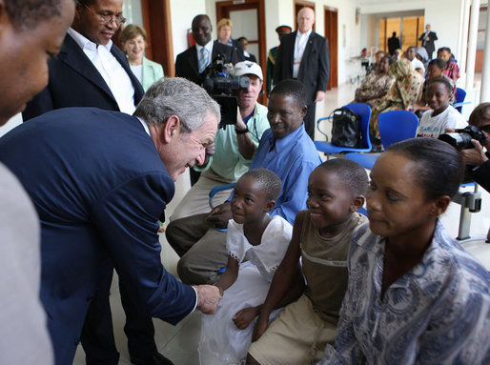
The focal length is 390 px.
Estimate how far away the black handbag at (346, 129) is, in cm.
369.7
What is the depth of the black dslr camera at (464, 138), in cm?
160.8
